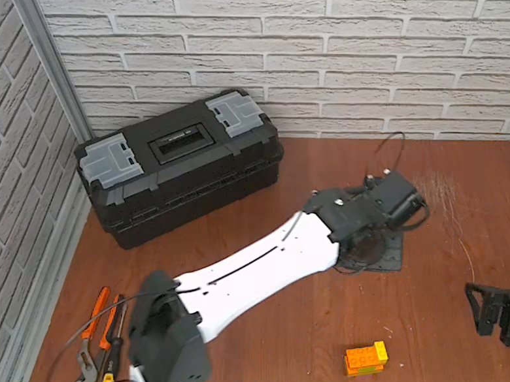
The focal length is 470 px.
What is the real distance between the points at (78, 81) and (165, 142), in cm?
31.4
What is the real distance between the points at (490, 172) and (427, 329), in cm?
46.9
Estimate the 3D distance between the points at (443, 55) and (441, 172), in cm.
28.5
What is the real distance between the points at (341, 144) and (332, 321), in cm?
48.9
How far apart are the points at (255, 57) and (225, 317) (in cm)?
73.9
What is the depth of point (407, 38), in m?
1.033
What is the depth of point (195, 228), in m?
1.067
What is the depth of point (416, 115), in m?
1.208
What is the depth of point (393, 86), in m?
1.140
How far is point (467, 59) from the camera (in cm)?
107.8
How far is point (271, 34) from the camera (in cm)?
102.8
